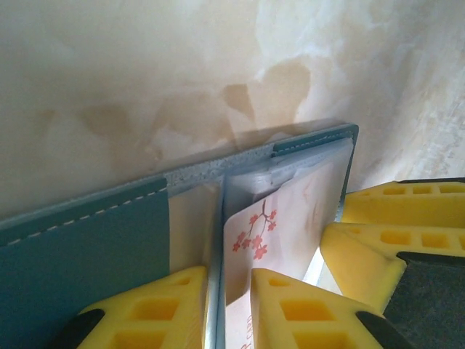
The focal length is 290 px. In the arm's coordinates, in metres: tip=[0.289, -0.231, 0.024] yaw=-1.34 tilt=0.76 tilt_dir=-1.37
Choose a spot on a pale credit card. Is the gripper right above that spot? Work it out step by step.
Pale credit card: at (261, 226)
Where the gripper would land: (230, 281)
Error right in the picture ≈ 0.012 m
Error up in the picture ≈ 0.017 m
Picture right, in the arm's axes = (cos(yaw), sin(yaw)) = (cos(-1.34), sin(-1.34)) = (0.229, -0.973)
Picture up, in the arm's axes = (-sin(yaw), cos(yaw)) = (0.973, 0.229)
Move = error right × picture right + error up × picture up = 0.012 × (0.229, -0.973) + 0.017 × (0.973, 0.229) = (0.019, -0.008) m
Target = tip + move = (0.289, -0.231) + (0.019, -0.008) = (0.308, -0.239) m
Length of the move = √(0.019² + (-0.008)²) = 0.021 m
Lined up (within 0.02 m)? 0.021 ≥ 0.02, so no
